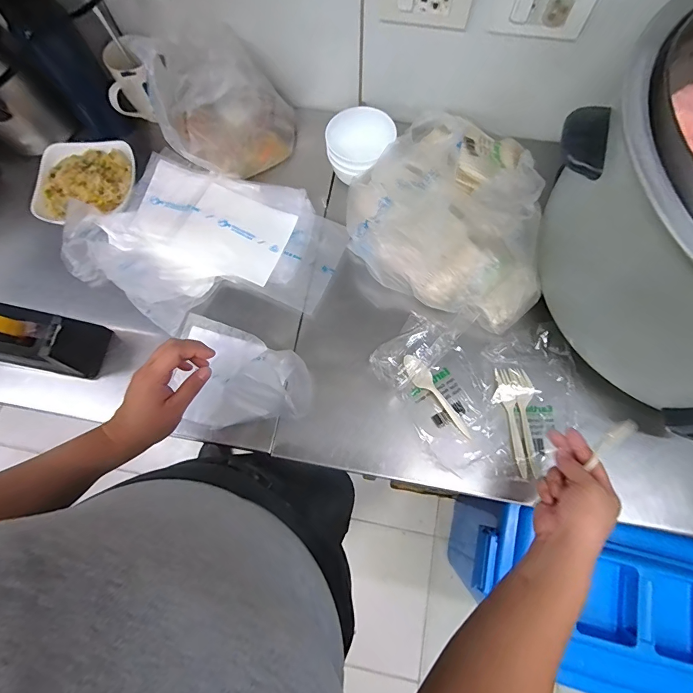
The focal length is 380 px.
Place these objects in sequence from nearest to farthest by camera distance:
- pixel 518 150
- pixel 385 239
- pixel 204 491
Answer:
pixel 204 491 < pixel 385 239 < pixel 518 150

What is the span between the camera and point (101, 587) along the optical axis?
0.20 m

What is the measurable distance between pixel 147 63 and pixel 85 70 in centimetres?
25.3

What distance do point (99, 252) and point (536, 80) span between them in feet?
2.69

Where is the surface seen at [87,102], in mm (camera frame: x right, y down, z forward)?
(-437, -412, 647)

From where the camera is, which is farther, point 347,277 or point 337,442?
point 347,277

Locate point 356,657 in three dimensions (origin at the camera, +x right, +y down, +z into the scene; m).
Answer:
(0.030, 0.960, 1.182)

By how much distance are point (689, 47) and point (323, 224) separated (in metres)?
0.46

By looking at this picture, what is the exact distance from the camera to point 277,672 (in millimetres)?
186

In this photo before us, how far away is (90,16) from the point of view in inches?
21.14

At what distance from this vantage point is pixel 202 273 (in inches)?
23.00

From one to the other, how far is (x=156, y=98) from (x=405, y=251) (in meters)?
0.36

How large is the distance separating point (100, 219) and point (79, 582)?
534 mm

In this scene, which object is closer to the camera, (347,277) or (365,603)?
(347,277)

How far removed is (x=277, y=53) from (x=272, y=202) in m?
0.32

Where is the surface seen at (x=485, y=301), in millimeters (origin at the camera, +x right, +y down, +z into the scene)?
(189, -61, 520)

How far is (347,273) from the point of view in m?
0.61

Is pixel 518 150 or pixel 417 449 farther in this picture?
pixel 518 150

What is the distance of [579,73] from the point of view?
696 mm

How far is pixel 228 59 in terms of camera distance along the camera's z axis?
0.54 metres

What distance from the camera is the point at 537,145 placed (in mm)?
656

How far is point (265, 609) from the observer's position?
21.3 centimetres

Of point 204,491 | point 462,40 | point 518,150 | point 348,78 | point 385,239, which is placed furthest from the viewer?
point 348,78
